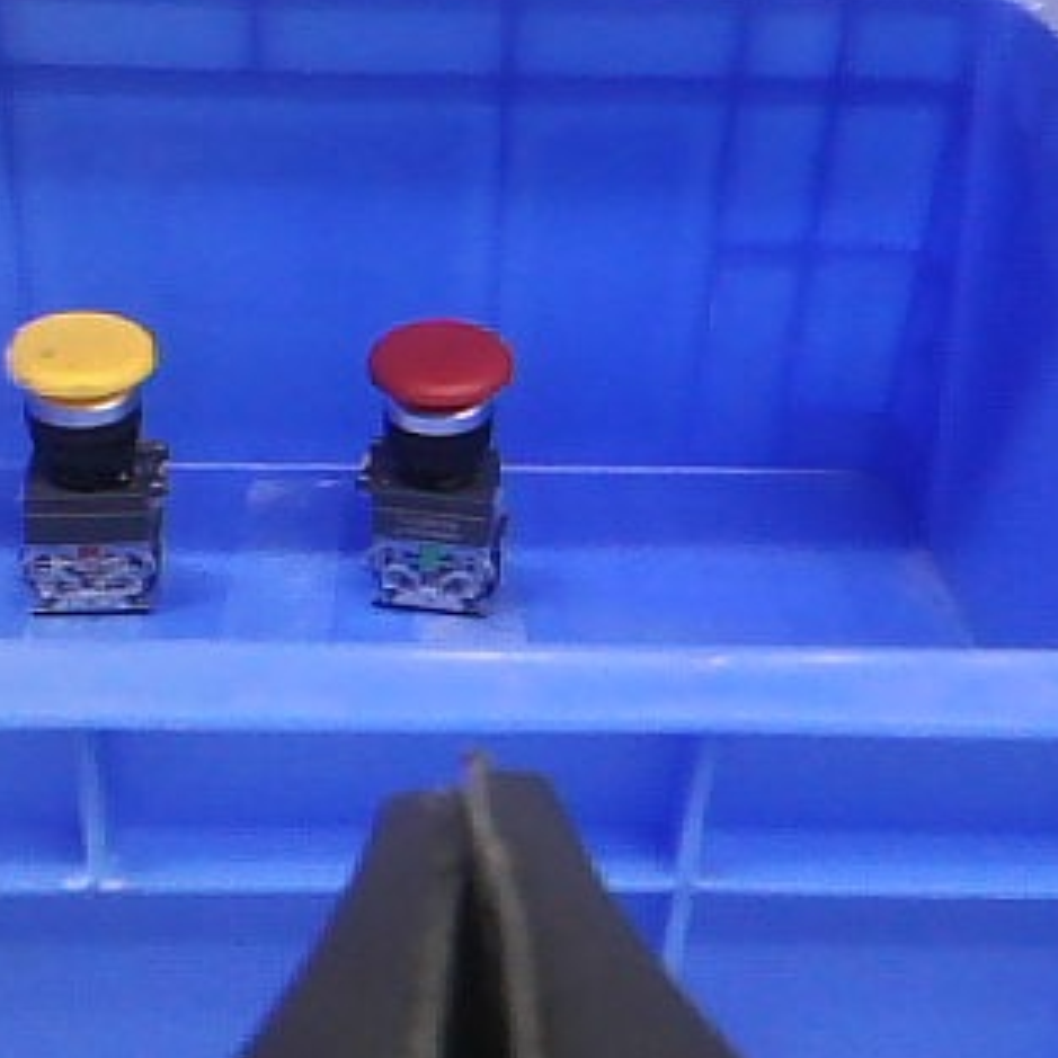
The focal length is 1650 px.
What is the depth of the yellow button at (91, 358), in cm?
38.8
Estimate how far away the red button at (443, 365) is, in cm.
40.7
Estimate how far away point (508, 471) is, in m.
0.491
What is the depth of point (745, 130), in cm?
44.8
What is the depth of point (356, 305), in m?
0.464
